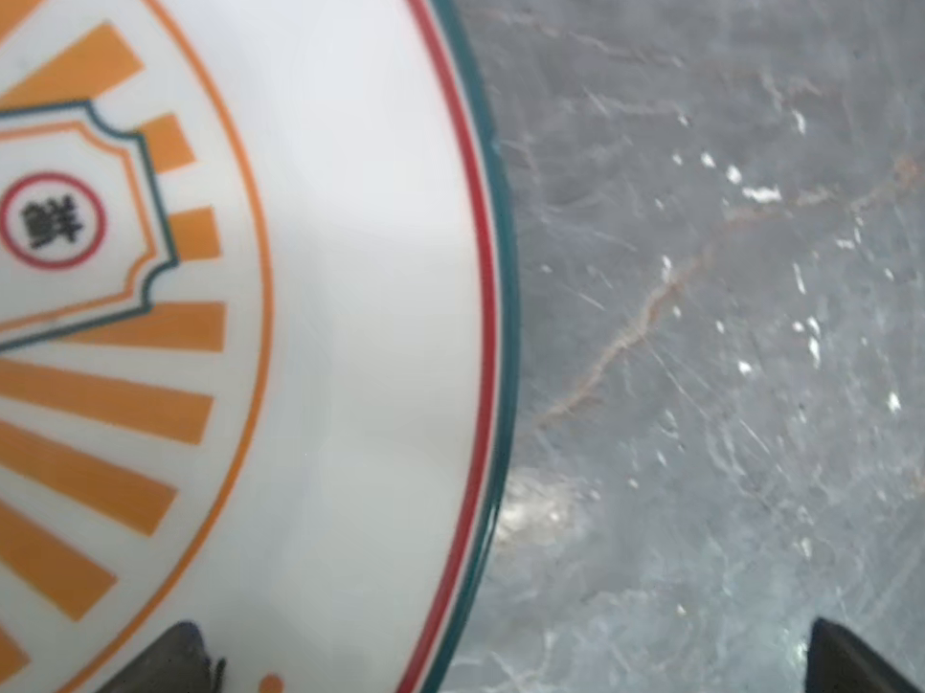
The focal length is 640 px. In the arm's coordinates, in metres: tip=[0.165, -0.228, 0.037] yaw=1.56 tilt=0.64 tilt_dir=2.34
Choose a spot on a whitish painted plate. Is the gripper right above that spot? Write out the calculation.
Whitish painted plate: at (59, 309)
Where the gripper would land: (457, 602)
Gap right in the image ≈ -0.056 m
Gap up in the image ≈ 0.047 m
Image right, in the arm's axes = (cos(yaw), sin(yaw)) = (cos(1.56), sin(1.56)) = (0.011, 1.000)
Image up, in the arm's axes = (-sin(yaw), cos(yaw)) = (-1.000, 0.011)
Move = gap right × image right + gap up × image up = -0.056 × (0.011, 1.000) + 0.047 × (-1.000, 0.011) = (-0.048, -0.055) m
Target = tip + move = (0.165, -0.228) + (-0.048, -0.055) = (0.117, -0.283) m
Length of the move = √((-0.048)² + (-0.055)²) = 0.073 m
Lined up (within 0.02 m)? 0.073 ≥ 0.02, so no
